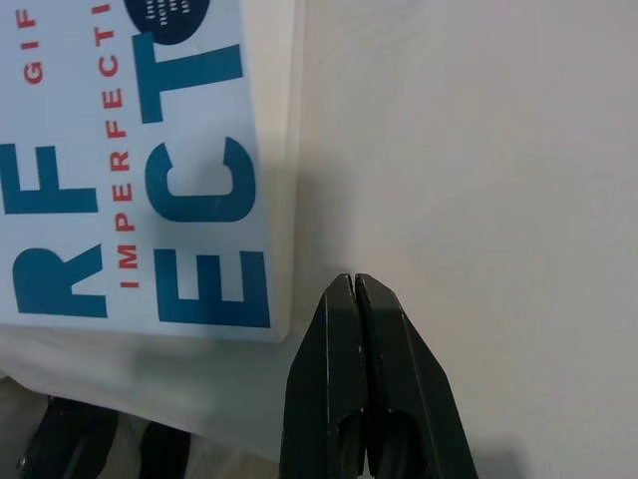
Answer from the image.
<question>I need to know: is the spot at (256, 270) over 25 centimeters from the camera?</question>
<answer>No.</answer>
<question>distance the spot at (35, 211) and the spot at (103, 91)
Reply in plain English.</question>
<answer>Straight-line distance, the spot at (35, 211) to the spot at (103, 91): 5.0 centimeters.</answer>
<question>Quick sanity check: the spot at (151, 373) more than 7.4 centimeters out from the camera?</question>
<answer>Yes.</answer>
<question>Note to self: check how much farther the spot at (61, 319) is from the camera than the spot at (485, 246). Reply in plain English.</question>
<answer>From the viewpoint, the spot at (61, 319) is farther than the spot at (485, 246) by approximately 2.1 centimeters.</answer>
<question>distance camera the spot at (103, 91)
Reply in plain English.</question>
<answer>From the look of it, the spot at (103, 91) is 12.4 centimeters from the camera.</answer>
<question>Could you tell me how far apart the spot at (485, 246) and the spot at (256, 270) really are? Reply in plain English.</question>
<answer>As the crow flies, the spot at (485, 246) to the spot at (256, 270) is 7.1 centimeters.</answer>
<question>What's the distance to the spot at (403, 275) from the camera position? Reply in plain English.</question>
<answer>In this image, the depth of the spot at (403, 275) is roughly 12.5 centimeters.</answer>
<question>Is the spot at (35, 211) less than 6 centimeters from the camera?</question>
<answer>No.</answer>
